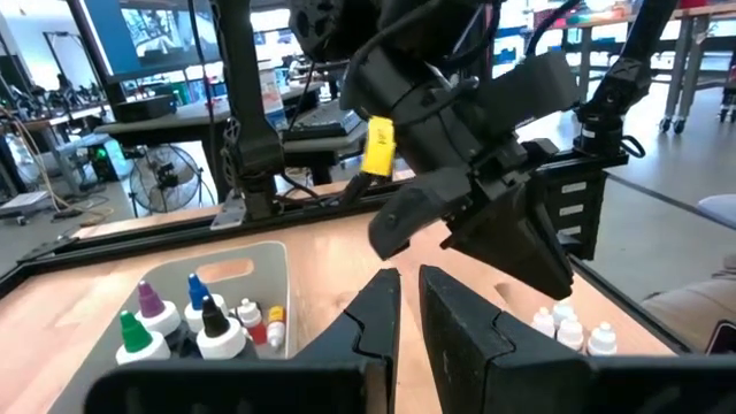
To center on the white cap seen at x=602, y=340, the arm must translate right.
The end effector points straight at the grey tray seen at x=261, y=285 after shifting 12.4 centimeters left and 14.9 centimeters down.
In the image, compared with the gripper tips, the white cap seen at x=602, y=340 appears lower.
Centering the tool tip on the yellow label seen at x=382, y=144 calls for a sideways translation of 0.4 centimeters left.
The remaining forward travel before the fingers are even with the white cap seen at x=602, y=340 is 11.9 centimeters.
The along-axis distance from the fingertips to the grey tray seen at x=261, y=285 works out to 23.9 centimeters.
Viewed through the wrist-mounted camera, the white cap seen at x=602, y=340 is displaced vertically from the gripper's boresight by 12.1 centimeters down.
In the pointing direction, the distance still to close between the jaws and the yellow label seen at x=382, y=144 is 12.6 centimeters.
